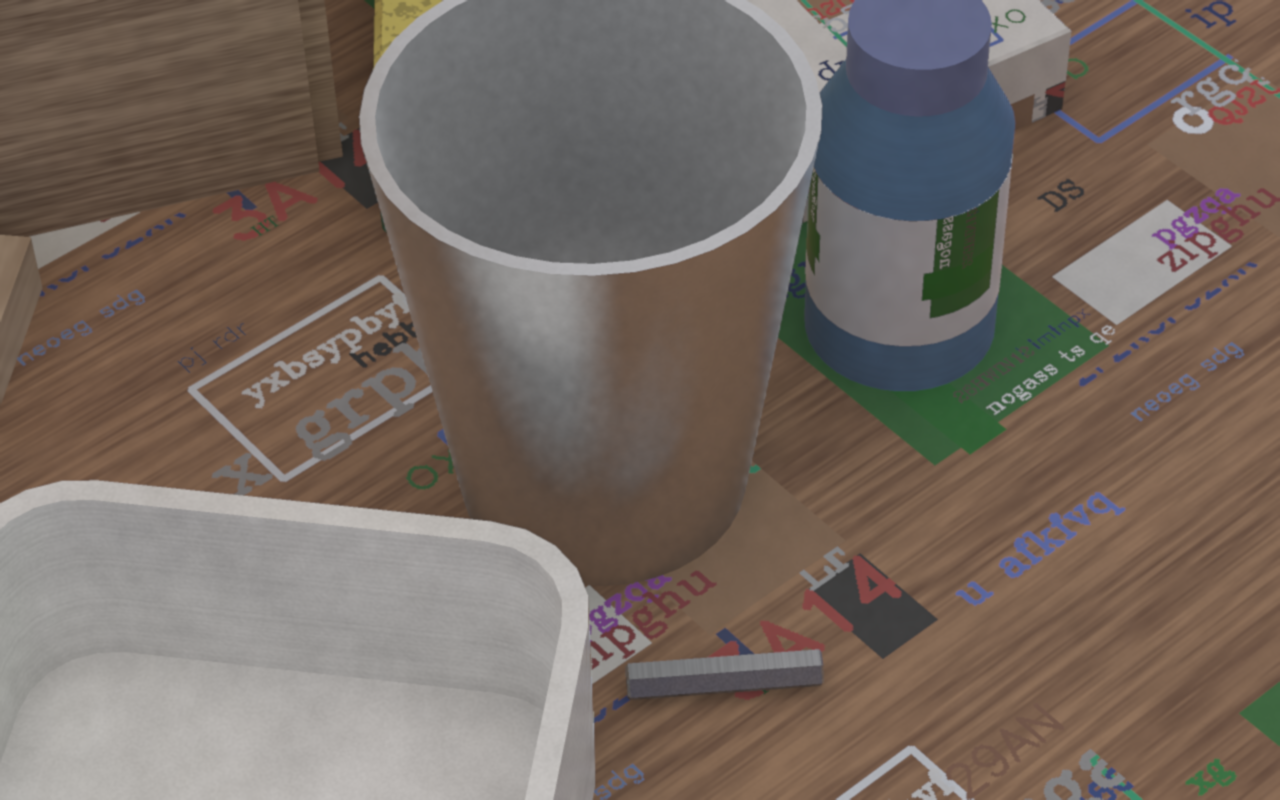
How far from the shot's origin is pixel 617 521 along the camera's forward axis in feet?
2.121

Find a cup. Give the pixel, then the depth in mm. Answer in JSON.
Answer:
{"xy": [596, 172], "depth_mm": 669}

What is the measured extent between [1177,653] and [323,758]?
0.179 metres

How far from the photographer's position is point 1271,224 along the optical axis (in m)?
0.738

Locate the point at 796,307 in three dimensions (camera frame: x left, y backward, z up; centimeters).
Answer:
(-3.6, -72.2, 2.1)

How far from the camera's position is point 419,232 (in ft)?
1.932

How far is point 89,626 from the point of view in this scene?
64.6 centimetres

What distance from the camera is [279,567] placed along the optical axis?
62.4cm

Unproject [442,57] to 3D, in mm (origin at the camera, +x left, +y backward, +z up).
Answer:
(40, -633, 70)

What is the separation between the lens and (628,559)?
25.94 inches

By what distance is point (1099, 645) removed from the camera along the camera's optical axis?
0.654 meters

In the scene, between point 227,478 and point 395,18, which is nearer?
point 227,478

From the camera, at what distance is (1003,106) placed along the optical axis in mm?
666

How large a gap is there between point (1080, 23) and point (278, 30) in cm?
20.6

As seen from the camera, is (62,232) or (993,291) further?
(62,232)

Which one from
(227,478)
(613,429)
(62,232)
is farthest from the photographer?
(62,232)

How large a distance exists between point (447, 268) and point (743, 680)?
11.3 cm

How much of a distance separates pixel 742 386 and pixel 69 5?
18.3cm
